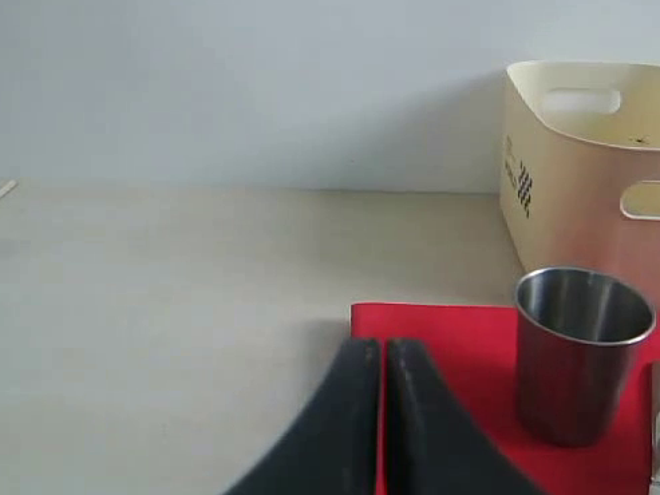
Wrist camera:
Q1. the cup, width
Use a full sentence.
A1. Width-wise, the cup comes in at 6.3 cm.

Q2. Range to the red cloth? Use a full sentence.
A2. The red cloth appears at a camera distance of 35.8 cm.

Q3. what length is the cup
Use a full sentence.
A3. The physical length of the cup comes to roughly 10.3 cm.

